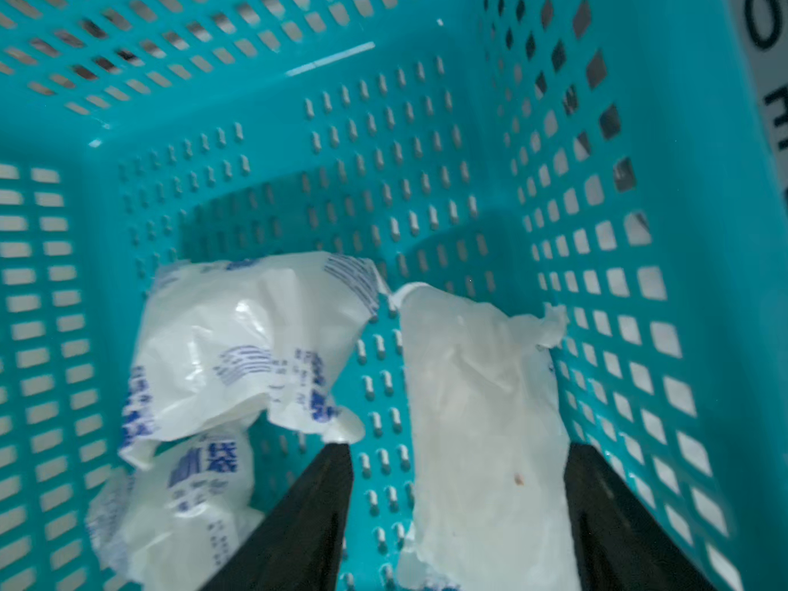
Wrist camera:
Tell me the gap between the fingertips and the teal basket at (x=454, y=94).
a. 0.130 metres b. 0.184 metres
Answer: a
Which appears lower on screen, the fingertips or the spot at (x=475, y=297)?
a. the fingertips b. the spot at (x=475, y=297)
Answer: a
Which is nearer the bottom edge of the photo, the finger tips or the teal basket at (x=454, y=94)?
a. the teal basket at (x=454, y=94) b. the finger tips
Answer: b
